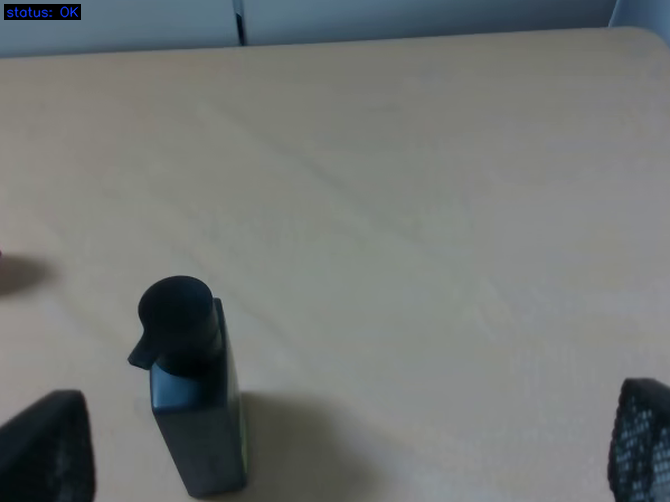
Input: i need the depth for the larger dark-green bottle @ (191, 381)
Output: 12.2 inches
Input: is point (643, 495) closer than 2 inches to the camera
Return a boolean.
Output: false
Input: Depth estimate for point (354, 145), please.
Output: 22.5 inches
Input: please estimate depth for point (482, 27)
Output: 27.7 inches
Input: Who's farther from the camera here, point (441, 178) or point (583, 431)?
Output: point (441, 178)
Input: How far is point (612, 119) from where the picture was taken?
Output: 23.5 inches
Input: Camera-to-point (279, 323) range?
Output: 17.9 inches
